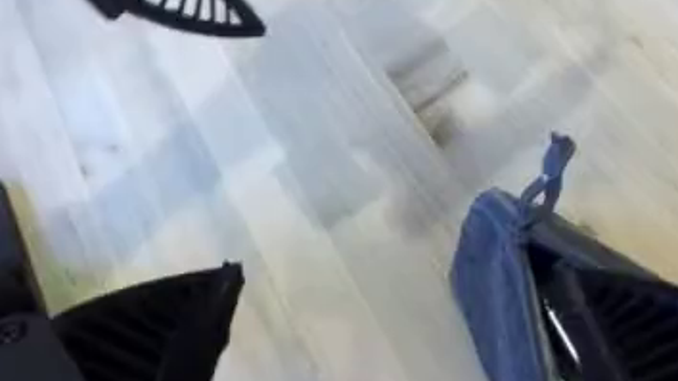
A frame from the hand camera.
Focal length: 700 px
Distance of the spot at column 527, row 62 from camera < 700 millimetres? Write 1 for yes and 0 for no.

1

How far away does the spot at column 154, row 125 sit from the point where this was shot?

53.6 centimetres

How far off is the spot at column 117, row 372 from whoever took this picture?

13.7 centimetres

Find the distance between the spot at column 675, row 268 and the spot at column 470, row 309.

11.9 centimetres

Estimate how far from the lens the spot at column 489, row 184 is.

43.9 centimetres

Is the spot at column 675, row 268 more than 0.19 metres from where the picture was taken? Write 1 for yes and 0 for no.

1

